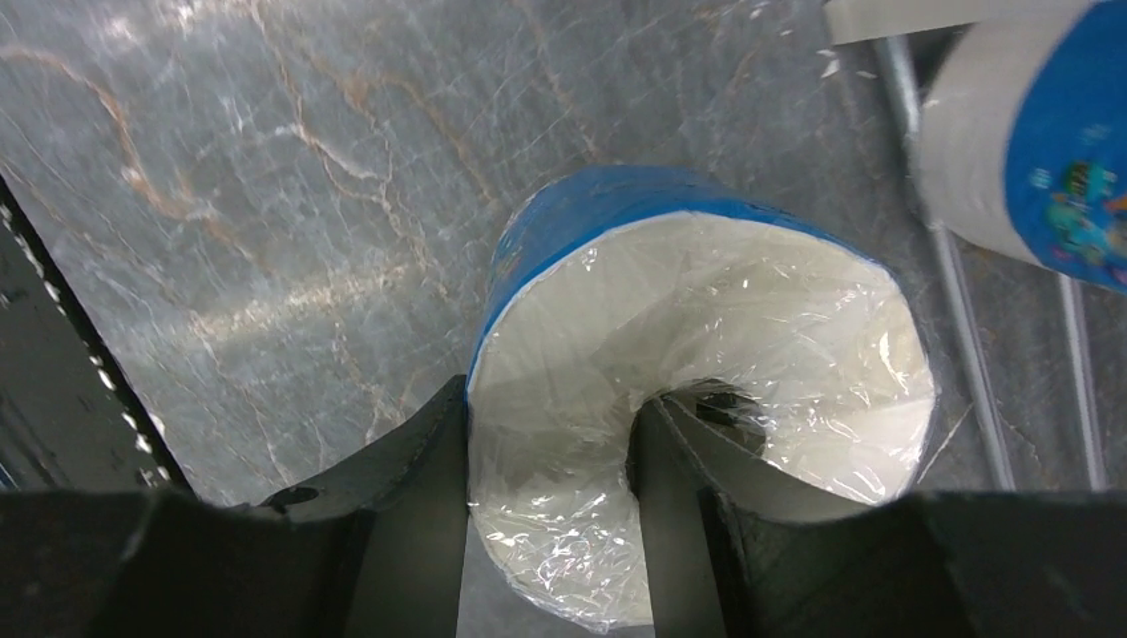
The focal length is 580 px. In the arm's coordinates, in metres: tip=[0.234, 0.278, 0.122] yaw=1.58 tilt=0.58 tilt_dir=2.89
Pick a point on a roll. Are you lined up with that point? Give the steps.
Roll: at (667, 286)
Where the gripper would land: (556, 386)
Offset right in the image: about 0.019 m
Offset up in the image: about 0.033 m
Image right, in the arm's axes = (cos(yaw), sin(yaw)) = (cos(1.58), sin(1.58)) = (-0.009, 1.000)
Image up, in the arm's axes = (-sin(yaw), cos(yaw)) = (-1.000, -0.009)
Move = offset right * image right + offset up * image up = 0.019 * (-0.009, 1.000) + 0.033 * (-1.000, -0.009) = (-0.033, 0.019) m
Goal = tip + move = (0.234, 0.278) + (-0.033, 0.019) = (0.201, 0.297) m
Distance to move = sqrt((-0.033)^2 + 0.019^2) = 0.038 m
Lined up (within 0.02 m)? 0.038 >= 0.02, so no
